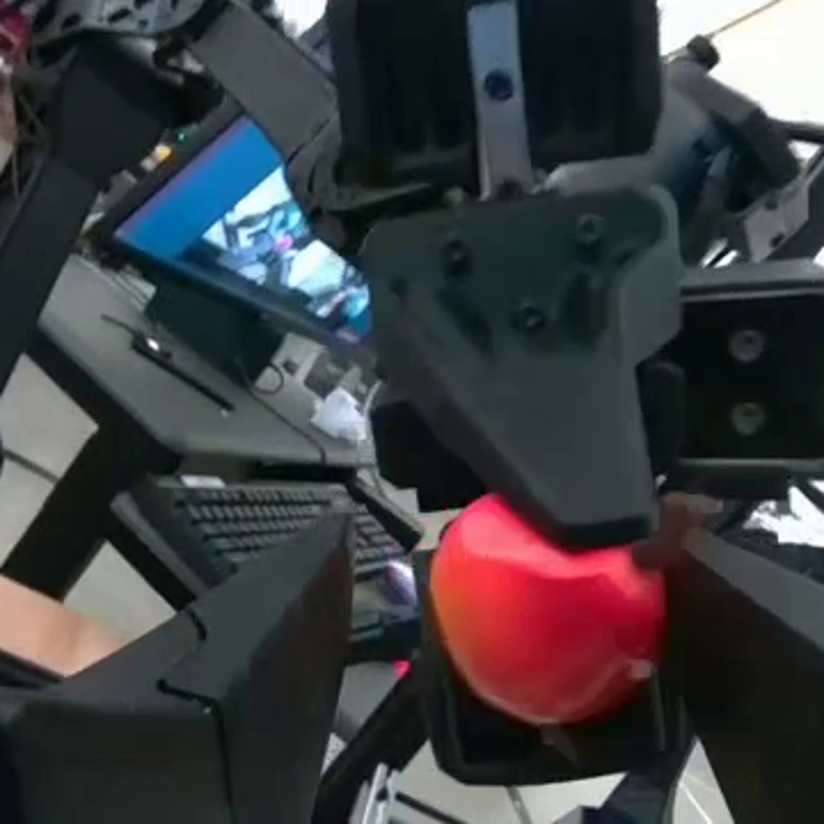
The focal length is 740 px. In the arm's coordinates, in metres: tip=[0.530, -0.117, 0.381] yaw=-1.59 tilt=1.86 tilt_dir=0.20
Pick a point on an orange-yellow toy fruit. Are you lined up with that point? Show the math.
Orange-yellow toy fruit: at (550, 614)
Where the gripper would land, going straight down: (505, 548)
Gap right in the picture ≈ 0.007 m
Gap up in the picture ≈ -0.014 m
Picture right, in the arm's axes = (cos(yaw), sin(yaw)) = (cos(-1.59), sin(-1.59)) = (-0.019, -1.000)
Picture up, in the arm's axes = (-sin(yaw), cos(yaw)) = (1.000, -0.019)
Move = gap right × picture right + gap up × picture up = 0.007 × (-0.019, -1.000) + (-0.014) × (1.000, -0.019) = (-0.014, -0.007) m
Target = tip + move = (0.530, -0.117) + (-0.014, -0.007) = (0.516, -0.124) m
Length of the move = √((-0.014)² + (-0.007)²) = 0.016 m
Lined up (within 0.02 m)? 0.016 < 0.02, so yes
